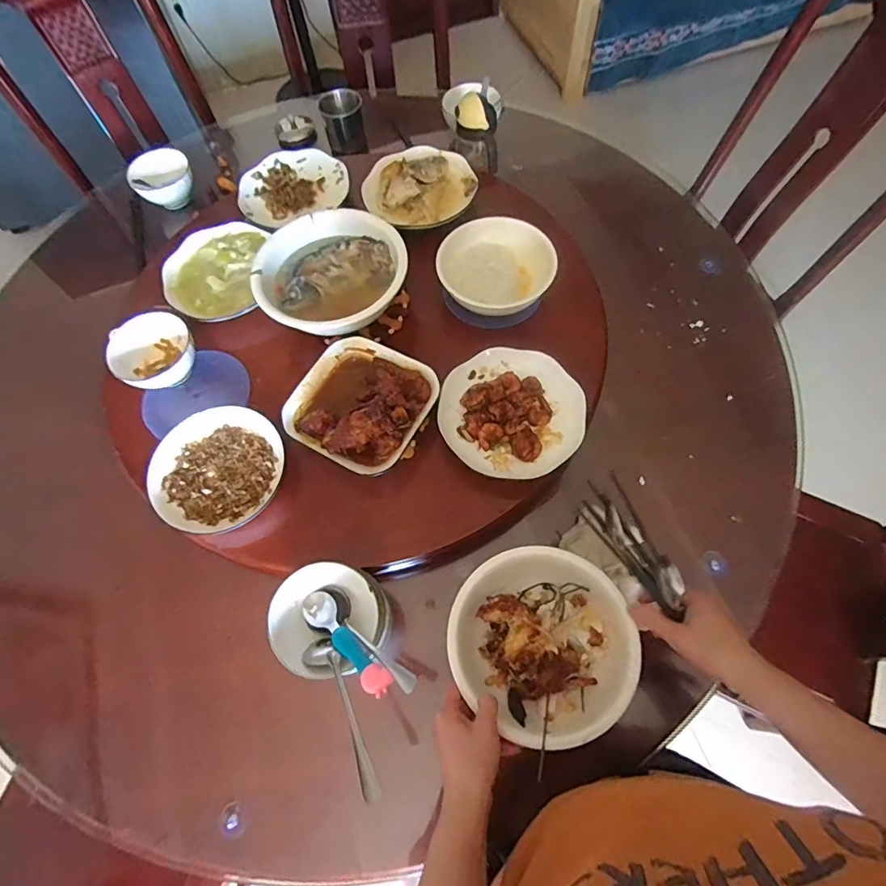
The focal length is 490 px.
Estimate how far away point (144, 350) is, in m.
0.67
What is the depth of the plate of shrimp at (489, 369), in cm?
64.7
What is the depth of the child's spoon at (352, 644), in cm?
50.8
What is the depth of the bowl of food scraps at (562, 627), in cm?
54.4
